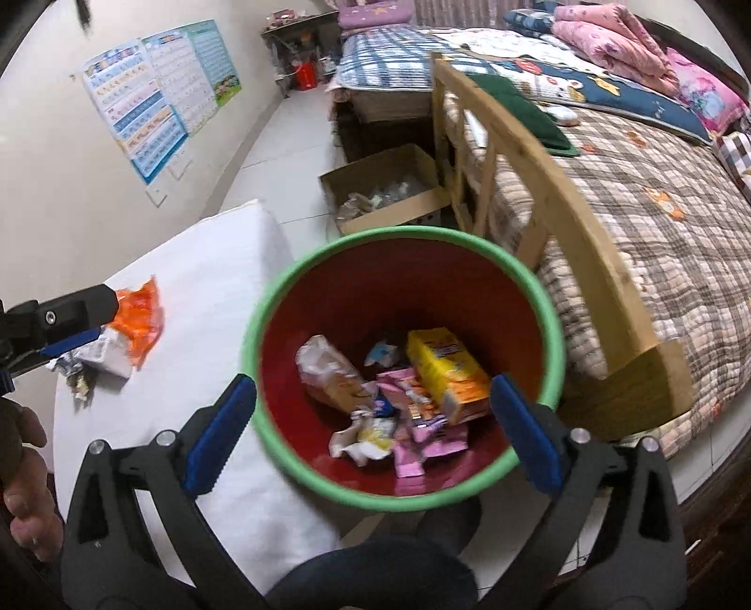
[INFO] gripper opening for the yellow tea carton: 7 cm
